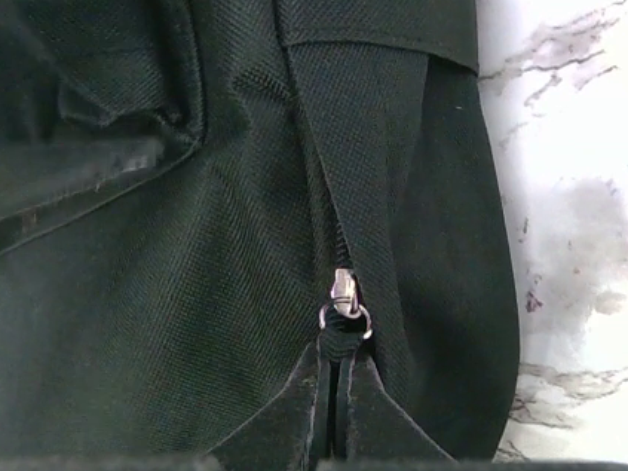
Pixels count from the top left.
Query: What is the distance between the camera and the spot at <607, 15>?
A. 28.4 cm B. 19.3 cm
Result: B. 19.3 cm
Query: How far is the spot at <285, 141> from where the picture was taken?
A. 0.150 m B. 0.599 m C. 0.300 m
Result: A. 0.150 m
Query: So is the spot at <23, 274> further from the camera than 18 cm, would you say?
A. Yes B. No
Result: A. Yes
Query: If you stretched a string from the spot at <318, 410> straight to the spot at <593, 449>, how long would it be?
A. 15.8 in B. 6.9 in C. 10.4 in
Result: B. 6.9 in
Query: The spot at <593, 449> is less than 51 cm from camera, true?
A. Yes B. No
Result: A. Yes
